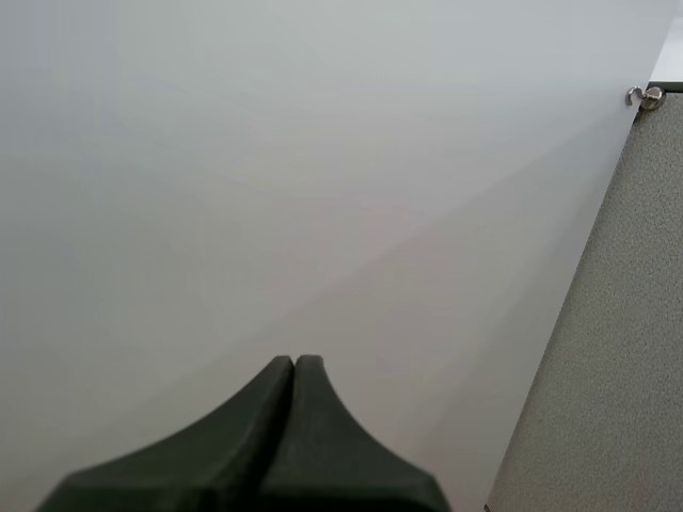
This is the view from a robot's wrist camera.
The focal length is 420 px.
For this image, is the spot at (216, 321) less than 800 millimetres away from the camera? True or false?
True.
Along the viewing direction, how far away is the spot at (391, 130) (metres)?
About 0.324 metres.
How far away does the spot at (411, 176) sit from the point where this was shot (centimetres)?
About 34.3 centimetres.
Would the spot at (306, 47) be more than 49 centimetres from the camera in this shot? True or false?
False.
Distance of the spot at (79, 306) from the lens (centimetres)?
About 33.9 centimetres.
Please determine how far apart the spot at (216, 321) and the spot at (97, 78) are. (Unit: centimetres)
About 20.9 centimetres.
